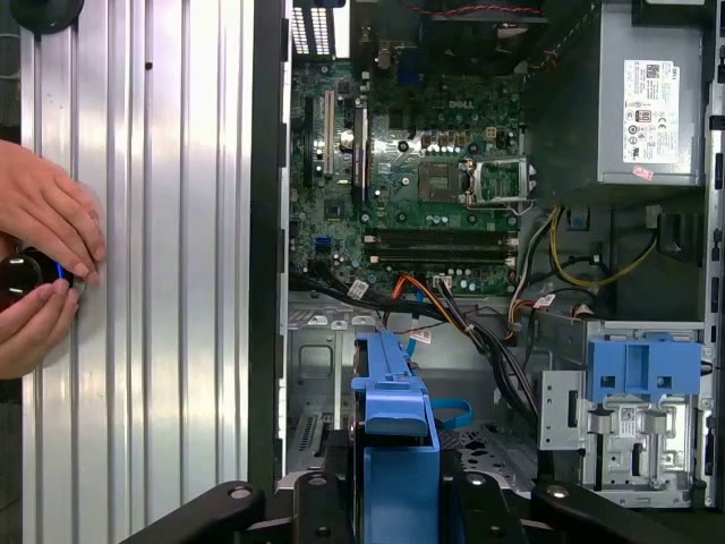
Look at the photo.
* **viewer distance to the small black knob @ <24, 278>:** 0.438 m
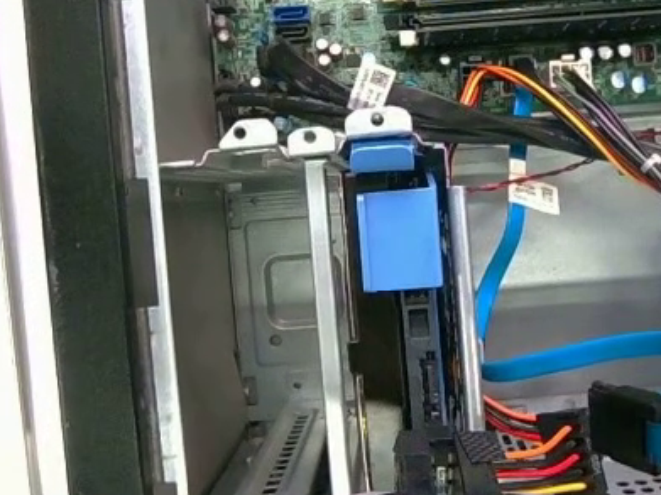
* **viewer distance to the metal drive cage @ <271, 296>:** 0.337 m
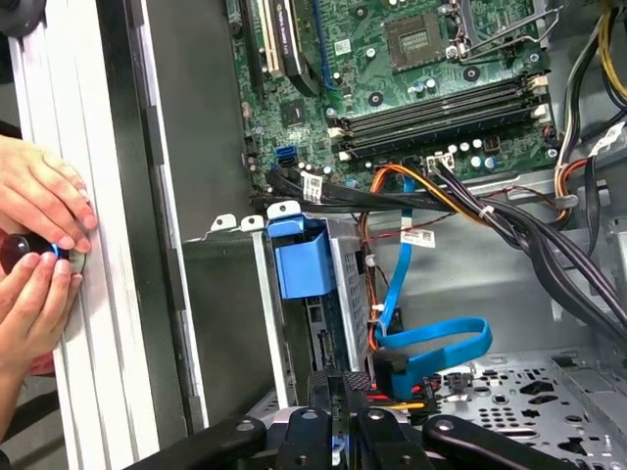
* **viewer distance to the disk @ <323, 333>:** 0.195 m
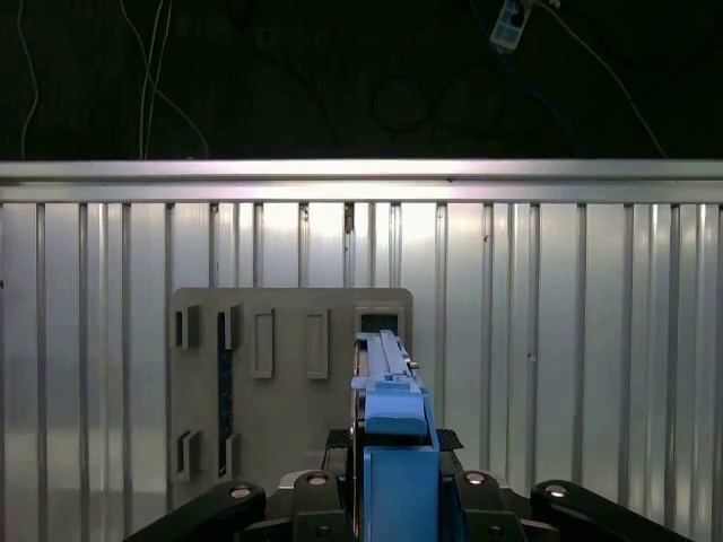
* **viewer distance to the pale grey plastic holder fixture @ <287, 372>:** 0.383 m
